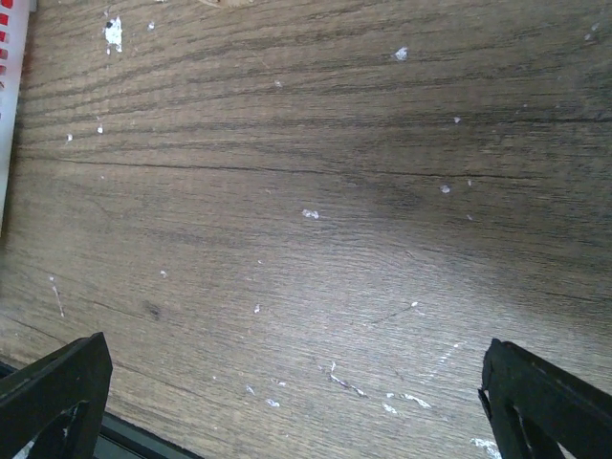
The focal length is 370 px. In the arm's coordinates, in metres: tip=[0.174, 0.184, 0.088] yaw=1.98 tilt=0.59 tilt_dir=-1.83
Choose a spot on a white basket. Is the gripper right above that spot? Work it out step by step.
White basket: pixel (17, 31)
Going straight down, the gripper lands at: (392, 294)
Offset right in the image ~ -0.255 m
Offset up in the image ~ 0.155 m
Image right, in the arm's axes = (cos(yaw), sin(yaw)) = (cos(1.98), sin(1.98)) = (-0.398, 0.917)
Image up, in the arm's axes = (-sin(yaw), cos(yaw)) = (-0.917, -0.398)
Move = offset right * image right + offset up * image up = -0.255 * (-0.398, 0.917) + 0.155 * (-0.917, -0.398) = (-0.041, -0.296) m
Goal = tip + move = (0.174, 0.184) + (-0.041, -0.296) = (0.133, -0.112) m
Distance to move = sqrt((-0.041)**2 + (-0.296)**2) = 0.299 m
Lined up (within 0.02 m)? 0.299 >= 0.02, so no
